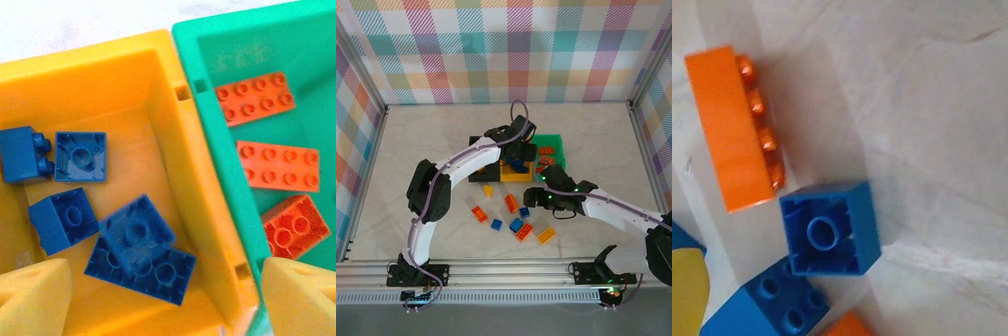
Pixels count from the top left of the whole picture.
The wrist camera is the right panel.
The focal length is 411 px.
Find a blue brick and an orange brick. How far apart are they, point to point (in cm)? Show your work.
Blue brick: pixel (831, 228), depth: about 16.3 cm
Orange brick: pixel (731, 125), depth: about 15.9 cm
Offset across the image: about 5.6 cm
Depth offset = 16.3 - 15.9 = 0.4 cm
Straight-line distance = sqrt(offset across the image^2 + depth offset^2) = sqrt(5.6^2 + 0.4^2) = 5.6 cm
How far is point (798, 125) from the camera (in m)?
0.183
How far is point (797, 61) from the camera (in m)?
0.180
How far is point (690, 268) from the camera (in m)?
0.085
